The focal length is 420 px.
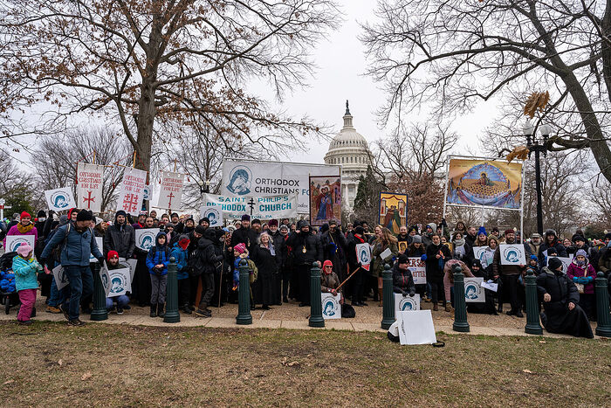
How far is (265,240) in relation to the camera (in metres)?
9.79

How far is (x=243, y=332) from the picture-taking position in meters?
7.62

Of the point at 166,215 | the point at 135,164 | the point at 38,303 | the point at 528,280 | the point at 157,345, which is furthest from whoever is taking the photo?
the point at 135,164

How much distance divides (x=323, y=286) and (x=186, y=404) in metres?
5.01

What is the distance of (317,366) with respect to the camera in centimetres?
577

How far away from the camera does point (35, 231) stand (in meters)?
9.55

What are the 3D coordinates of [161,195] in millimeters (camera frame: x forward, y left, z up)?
(13844, 4693, 285)

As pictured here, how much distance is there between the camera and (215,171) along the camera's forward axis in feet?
125

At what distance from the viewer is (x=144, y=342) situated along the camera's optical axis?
22.2ft

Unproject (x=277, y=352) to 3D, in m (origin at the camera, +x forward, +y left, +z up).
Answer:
(6.38, 0.43, -2.23)

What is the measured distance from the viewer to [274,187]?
13266 millimetres

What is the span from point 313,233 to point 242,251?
193 centimetres

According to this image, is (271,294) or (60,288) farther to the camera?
(271,294)

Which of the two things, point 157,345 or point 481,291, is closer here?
point 157,345

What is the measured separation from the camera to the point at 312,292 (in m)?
8.26

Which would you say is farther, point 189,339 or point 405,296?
point 405,296

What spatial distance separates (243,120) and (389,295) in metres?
12.6

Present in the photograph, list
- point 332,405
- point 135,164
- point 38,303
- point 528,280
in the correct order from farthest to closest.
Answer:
point 135,164
point 38,303
point 528,280
point 332,405

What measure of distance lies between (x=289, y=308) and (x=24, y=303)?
17.4 feet

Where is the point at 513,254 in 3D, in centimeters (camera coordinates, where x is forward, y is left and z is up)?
(995, -489, -119)

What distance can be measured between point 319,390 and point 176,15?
1441 centimetres

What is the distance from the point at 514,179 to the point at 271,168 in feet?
27.0

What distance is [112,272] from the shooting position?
8.40 m
